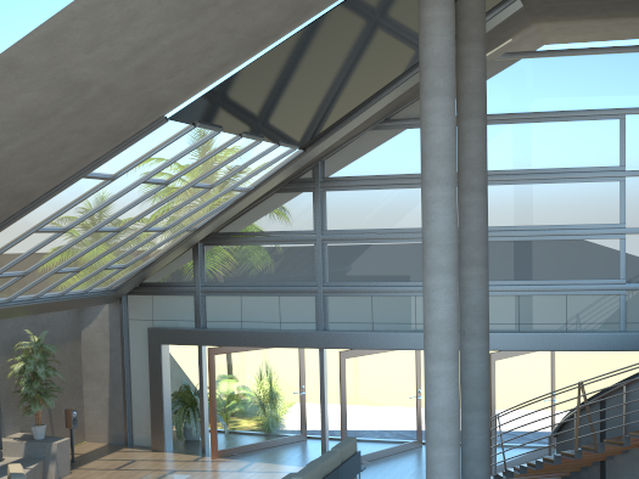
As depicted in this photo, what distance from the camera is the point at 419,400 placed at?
1940 centimetres

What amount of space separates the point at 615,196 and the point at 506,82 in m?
2.50

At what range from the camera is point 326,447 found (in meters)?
18.4

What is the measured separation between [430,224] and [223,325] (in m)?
8.58

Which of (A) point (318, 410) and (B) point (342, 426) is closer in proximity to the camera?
(B) point (342, 426)

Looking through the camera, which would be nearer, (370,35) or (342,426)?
(370,35)

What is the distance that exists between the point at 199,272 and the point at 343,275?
2.79 m

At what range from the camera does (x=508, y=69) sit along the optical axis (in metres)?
17.4

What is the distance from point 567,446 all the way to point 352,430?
4.36 meters

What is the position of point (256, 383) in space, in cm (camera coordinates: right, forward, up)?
(-115, 1952, -262)

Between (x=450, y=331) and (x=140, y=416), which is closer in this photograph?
(x=450, y=331)

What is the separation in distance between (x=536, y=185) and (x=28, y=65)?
10014 mm

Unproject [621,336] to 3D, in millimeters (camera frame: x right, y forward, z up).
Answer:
(4713, 16688, -1508)

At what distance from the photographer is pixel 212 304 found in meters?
19.3

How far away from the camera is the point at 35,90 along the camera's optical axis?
9731mm

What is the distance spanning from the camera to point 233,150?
583 inches

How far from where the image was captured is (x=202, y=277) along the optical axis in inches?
764

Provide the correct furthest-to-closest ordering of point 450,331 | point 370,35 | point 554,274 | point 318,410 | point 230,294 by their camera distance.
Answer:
point 318,410 > point 230,294 > point 554,274 > point 370,35 > point 450,331

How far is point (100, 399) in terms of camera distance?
67.5 feet

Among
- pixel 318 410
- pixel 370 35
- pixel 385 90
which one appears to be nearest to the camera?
pixel 370 35

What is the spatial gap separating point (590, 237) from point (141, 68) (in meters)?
9.00

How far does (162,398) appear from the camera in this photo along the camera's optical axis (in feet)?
64.1

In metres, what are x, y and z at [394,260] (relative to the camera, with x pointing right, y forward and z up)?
(1.26, 17.97, -0.36)
